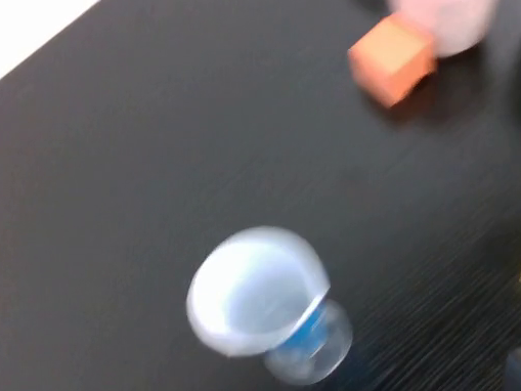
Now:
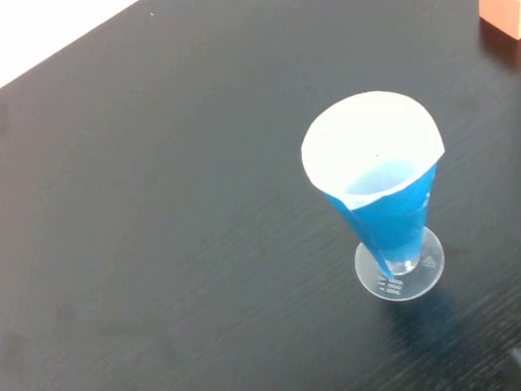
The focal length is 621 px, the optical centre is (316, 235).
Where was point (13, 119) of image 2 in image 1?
out of view
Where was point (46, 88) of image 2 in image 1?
out of view
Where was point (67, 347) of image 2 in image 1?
out of view
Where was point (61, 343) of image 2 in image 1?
out of view
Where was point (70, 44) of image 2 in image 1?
out of view
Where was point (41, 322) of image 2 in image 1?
out of view
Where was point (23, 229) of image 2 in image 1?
out of view
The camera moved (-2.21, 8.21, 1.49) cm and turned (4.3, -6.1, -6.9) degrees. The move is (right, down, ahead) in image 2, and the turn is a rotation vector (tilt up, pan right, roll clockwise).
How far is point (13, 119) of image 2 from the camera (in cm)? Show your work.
Same point in image 1: out of view, so can't triangulate
Depth by eye ≈ 51.6 cm
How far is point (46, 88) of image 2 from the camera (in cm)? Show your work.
Same point in image 1: out of view, so can't triangulate
Depth by eye ≈ 52.6 cm
